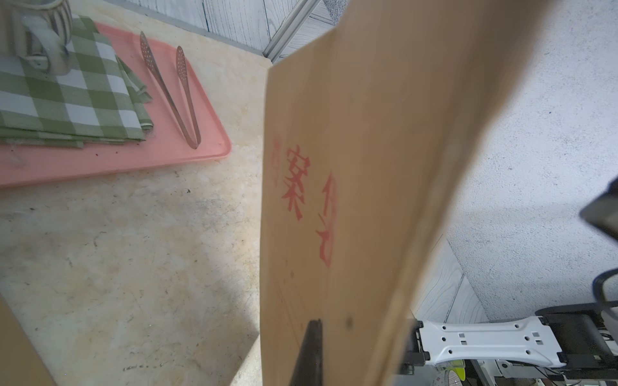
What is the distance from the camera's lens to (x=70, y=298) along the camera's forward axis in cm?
20.8

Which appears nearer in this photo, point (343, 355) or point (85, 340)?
point (343, 355)

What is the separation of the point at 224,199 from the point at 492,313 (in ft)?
2.548

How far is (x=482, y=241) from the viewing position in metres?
0.585

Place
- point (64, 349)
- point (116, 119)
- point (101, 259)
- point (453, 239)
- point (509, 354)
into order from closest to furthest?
point (64, 349), point (101, 259), point (116, 119), point (509, 354), point (453, 239)

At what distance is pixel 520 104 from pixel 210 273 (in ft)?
2.251

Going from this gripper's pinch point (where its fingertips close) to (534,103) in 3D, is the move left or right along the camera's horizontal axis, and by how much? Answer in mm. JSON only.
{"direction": "right", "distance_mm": 462}

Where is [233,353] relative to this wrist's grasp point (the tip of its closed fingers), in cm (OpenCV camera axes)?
(-11.4, 14.0, 20.0)

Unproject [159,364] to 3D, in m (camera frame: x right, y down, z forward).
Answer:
(-0.173, 0.164, 0.237)

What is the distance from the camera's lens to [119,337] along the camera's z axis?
0.729 feet

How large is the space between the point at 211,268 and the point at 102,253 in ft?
0.390

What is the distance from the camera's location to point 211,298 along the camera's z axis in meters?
0.300

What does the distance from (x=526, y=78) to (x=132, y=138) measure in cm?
72.7

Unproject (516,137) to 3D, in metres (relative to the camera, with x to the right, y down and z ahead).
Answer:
(0.452, -0.145, 0.488)

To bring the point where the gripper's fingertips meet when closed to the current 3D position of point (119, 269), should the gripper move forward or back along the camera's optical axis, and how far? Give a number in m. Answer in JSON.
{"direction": "forward", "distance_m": 0.146}

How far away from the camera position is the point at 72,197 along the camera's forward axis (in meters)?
0.235

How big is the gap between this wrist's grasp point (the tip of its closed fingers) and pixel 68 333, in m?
0.260

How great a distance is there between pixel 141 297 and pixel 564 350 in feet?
1.915

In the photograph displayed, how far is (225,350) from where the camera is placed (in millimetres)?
289

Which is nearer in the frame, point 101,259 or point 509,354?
point 101,259

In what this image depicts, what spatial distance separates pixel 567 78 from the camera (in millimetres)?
426

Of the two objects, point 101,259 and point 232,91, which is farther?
point 232,91

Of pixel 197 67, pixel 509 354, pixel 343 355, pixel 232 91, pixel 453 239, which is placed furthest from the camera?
pixel 453 239

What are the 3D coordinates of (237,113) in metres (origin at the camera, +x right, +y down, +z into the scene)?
(-0.176, -0.189, 0.476)

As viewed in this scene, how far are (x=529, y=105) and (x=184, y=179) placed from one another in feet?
2.277

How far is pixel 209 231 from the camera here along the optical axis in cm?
33.2

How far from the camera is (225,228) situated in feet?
1.159
